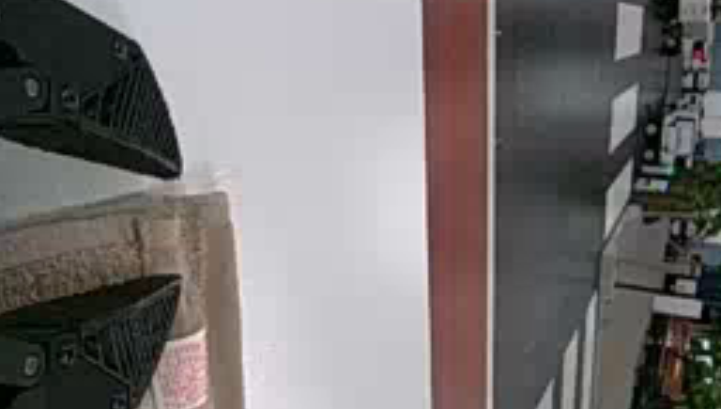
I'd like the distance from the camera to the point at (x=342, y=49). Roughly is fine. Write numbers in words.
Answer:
Thirty centimetres
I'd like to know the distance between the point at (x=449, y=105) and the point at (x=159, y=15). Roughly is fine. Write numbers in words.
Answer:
Two hundred forty-five centimetres
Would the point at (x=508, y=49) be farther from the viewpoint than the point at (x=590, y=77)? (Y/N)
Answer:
N
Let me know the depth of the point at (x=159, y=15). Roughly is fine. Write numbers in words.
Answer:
Twenty-one centimetres
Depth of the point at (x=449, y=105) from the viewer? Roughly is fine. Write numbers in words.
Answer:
Two hundred sixty centimetres
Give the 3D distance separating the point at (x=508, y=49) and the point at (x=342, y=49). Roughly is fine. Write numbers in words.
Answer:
Three hundred six centimetres
